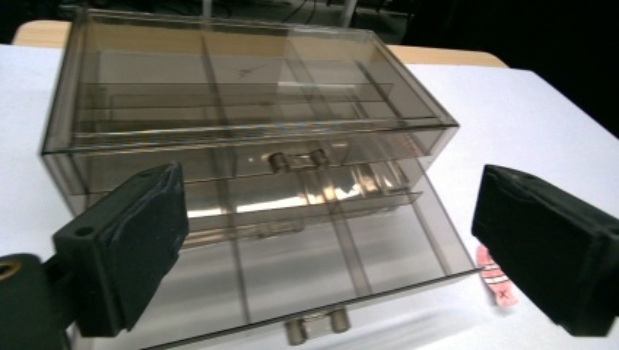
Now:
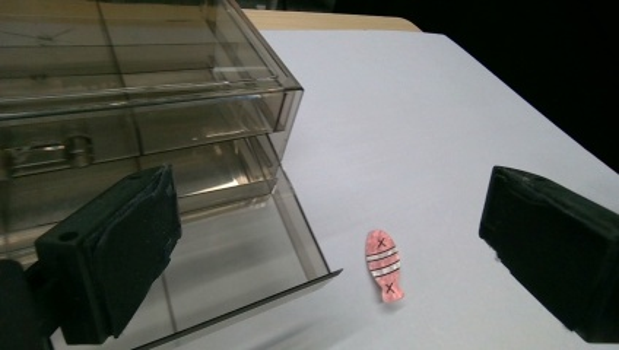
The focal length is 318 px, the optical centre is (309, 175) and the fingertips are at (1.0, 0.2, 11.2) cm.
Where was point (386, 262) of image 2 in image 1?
[497, 272]
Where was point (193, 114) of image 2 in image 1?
[368, 140]
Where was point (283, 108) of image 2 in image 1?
[439, 139]
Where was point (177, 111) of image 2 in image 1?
[366, 137]
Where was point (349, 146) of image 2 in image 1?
[456, 171]
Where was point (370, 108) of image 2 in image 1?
[469, 139]
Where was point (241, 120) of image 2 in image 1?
[404, 146]
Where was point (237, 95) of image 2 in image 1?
[406, 128]
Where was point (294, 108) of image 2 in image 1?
[446, 139]
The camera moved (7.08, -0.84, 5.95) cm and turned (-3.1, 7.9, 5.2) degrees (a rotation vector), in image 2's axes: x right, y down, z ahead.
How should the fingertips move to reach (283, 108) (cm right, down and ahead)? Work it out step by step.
In image 1: (439, 139)
Lens distortion: small
Corrected for the turn = (439, 139) rotated by (3.1, -7.9, -5.2) degrees = (387, 114)
Disparity in x = 387 - 283 = 104 px
Pixels from centre = 387 - 309 = 78 px
Depth = (focal length × move right - pixels from centre × move ahead) / disparity = (318 × 7.08 - 78 × 5.95) / 104 = (2251.44 - 464.1) / 104 = 1787.34 / 104 = 17.2 cm
Right of the camera = (x - centre x) × depth / focal length = (283 - 309) × 17.2 / 318 = -1.4 cm
Down from the camera = (y - centre y) × depth / focal length = (108 - 175) × 17.2 / 318 = -3.6 cm
From the fingertips = (right, down, depth) - fingertips = (-1.4, -3.6, 17.2) - (1.0, 0.2, 11.2) = (-2.4, -3.8, 6.0) cm
Between the fingers? no
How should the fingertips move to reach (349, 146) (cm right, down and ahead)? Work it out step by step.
In image 1: (456, 171)
Lens distortion: small
Corrected for the turn = (456, 171) rotated by (3.1, -7.9, -5.2) degrees = (404, 144)
Disparity in x = 404 - 349 = 55 px
Pixels from centre = 404 - 309 = 95 px
Depth = (focal length × move right - pixels from centre × move ahead) / disparity = (318 × 7.08 - 95 × 5.95) / 55 = (2251.44 - 565.25) / 55 = 1686.19 / 55 = 30.7 cm
Right of the camera = (x - centre x) × depth / focal length = (349 - 309) × 30.7 / 318 = 3.9 cm
Down from the camera = (y - centre y) × depth / focal length = (146 - 175) × 30.7 / 318 = -2.8 cm
From the fingertips = (right, down, depth) - fingertips = (3.9, -2.8, 30.7) - (1.0, 0.2, 11.2) = (2.9, -3.0, 19.5) cm
Between the fingers? no
